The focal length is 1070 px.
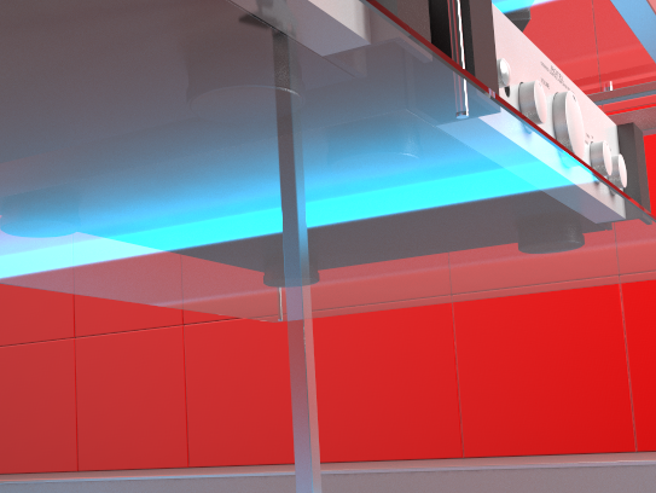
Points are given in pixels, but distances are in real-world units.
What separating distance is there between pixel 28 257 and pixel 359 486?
1.80 m

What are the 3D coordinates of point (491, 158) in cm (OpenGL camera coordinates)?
(9, 5, -61)

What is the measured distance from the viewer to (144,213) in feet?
2.26

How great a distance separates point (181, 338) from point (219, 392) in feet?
0.81

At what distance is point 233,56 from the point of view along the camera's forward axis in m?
0.42

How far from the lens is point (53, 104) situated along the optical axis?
0.46 meters

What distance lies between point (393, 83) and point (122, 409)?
3.52 m

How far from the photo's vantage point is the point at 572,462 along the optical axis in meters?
2.31

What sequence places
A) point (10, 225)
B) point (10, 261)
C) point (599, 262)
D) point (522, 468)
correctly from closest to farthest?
point (10, 225)
point (10, 261)
point (599, 262)
point (522, 468)

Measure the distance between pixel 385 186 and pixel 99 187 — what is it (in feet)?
0.57

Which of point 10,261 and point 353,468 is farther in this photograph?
point 353,468

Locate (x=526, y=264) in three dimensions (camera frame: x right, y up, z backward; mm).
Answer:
(181, -16, -1000)

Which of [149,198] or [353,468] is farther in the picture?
[353,468]

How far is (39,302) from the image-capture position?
13.4ft

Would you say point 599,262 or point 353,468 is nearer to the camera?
point 599,262

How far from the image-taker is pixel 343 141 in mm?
555

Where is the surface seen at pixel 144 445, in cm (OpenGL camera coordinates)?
(-66, -71, -377)

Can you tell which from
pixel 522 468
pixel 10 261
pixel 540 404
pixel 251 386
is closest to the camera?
pixel 10 261

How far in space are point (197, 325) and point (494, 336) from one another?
108 centimetres

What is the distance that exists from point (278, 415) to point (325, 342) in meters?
0.29

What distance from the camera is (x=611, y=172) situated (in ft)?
2.82

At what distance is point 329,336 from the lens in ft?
11.4

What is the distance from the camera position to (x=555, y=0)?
938 millimetres
